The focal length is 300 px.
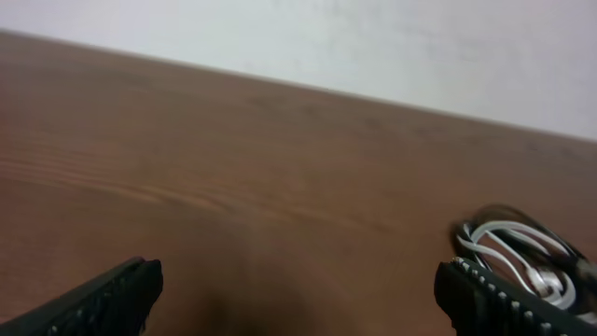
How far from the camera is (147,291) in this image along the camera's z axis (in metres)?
0.09

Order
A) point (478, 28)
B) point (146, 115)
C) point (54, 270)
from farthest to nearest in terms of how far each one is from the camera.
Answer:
point (478, 28), point (146, 115), point (54, 270)

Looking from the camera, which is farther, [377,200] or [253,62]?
[253,62]

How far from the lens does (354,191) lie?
1.223ft

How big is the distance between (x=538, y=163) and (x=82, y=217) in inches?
26.79

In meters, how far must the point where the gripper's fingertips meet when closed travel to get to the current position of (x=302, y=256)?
0.19

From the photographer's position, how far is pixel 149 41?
0.54 meters

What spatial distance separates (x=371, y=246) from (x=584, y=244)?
29.8 cm

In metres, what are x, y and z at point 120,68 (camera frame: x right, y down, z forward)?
(-0.301, -0.167, 0.502)

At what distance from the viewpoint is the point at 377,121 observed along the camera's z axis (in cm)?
53.6

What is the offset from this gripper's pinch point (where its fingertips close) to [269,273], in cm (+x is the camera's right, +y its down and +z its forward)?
(-2.7, 5.7, 16.8)

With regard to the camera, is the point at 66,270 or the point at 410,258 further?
the point at 410,258

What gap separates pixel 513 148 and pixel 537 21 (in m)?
0.23

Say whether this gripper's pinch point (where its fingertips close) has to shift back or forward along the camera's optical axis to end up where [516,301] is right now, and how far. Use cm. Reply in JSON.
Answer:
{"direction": "back", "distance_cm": 2.8}

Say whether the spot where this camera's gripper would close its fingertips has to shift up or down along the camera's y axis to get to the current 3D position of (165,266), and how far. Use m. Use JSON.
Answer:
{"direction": "down", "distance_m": 0.047}

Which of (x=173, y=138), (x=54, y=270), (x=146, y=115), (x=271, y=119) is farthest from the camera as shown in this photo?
(x=271, y=119)

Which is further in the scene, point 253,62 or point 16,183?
point 253,62

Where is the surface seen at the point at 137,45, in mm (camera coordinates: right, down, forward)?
(-296, -223, 545)

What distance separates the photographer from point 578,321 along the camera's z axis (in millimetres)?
61

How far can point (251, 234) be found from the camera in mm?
291

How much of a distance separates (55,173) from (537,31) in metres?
0.76

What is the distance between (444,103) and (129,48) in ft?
2.03

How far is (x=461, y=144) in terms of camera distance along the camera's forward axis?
0.54m

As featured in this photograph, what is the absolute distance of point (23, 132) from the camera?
1.111 ft

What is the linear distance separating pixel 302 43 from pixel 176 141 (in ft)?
0.98

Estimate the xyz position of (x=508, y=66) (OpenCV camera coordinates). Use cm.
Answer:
(40.0, -19.5, 57.7)

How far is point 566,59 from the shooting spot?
0.57 meters
